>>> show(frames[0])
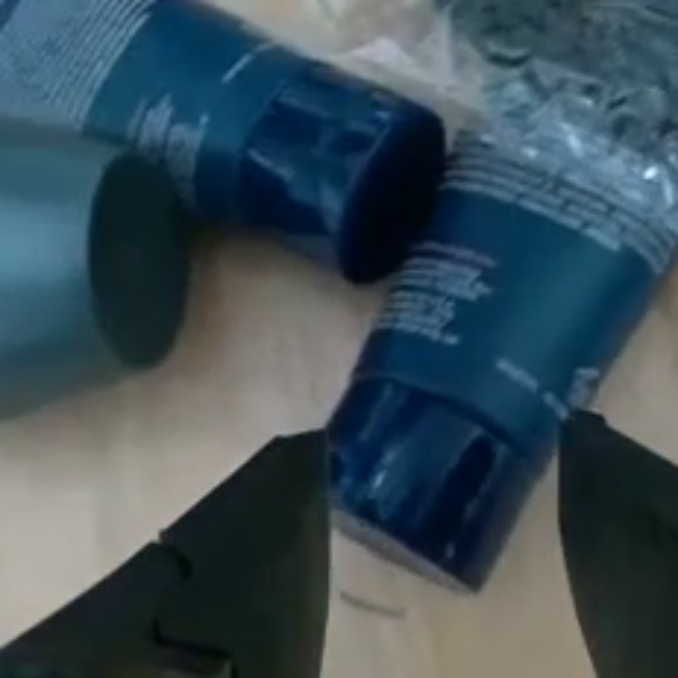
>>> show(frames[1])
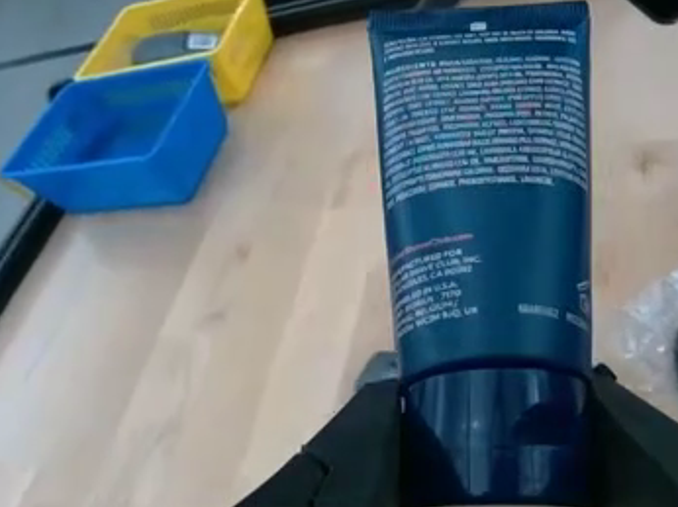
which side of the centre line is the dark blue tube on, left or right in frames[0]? right
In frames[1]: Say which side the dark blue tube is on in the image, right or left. right
